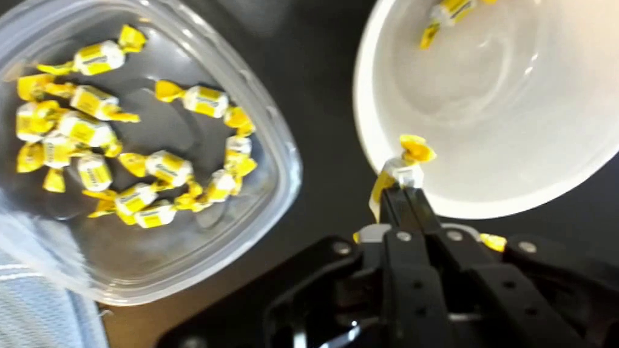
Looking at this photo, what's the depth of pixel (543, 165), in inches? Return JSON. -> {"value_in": 10.3}
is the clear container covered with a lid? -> no, it's open
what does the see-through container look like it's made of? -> clear plastic
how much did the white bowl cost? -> can't tell from the photo
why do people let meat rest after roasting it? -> resting lets the juices settle so less runs out when you slice it.
